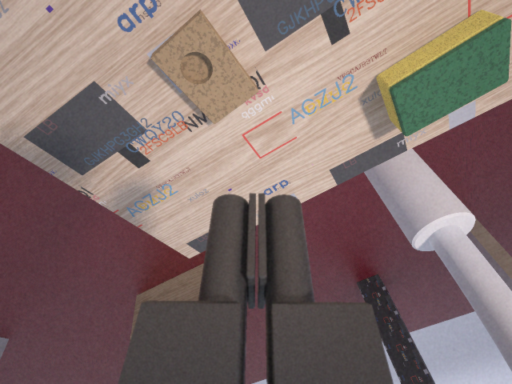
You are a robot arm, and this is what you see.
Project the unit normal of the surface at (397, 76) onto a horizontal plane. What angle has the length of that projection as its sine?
88°
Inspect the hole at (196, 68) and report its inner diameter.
2.3 cm
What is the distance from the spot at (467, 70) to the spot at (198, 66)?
20.4 cm
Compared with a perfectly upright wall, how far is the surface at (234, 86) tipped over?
90°
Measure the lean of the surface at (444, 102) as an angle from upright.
90°
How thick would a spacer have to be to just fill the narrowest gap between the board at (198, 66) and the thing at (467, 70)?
10.2 cm
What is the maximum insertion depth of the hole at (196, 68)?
0.7 cm
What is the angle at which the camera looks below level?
44°
